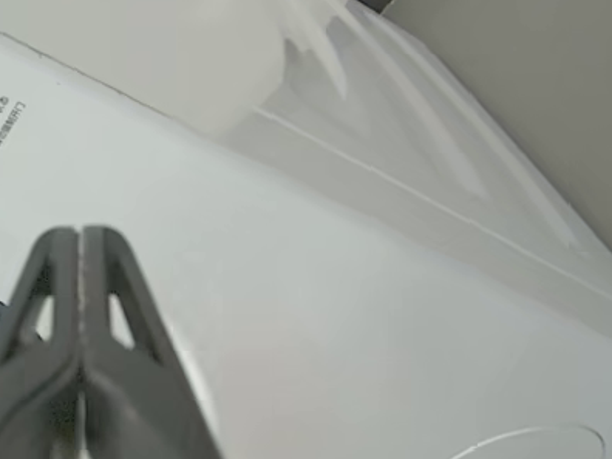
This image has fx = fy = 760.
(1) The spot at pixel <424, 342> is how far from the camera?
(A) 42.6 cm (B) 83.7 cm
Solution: A
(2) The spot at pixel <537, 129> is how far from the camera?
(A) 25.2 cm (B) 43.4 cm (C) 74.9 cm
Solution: C
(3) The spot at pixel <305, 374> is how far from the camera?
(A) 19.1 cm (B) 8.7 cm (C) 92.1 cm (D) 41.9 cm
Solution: D
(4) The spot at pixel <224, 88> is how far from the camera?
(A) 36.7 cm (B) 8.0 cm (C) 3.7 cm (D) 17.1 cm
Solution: A
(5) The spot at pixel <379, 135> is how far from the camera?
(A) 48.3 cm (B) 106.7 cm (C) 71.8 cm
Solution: A
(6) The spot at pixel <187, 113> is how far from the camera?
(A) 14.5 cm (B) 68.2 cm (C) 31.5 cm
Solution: C
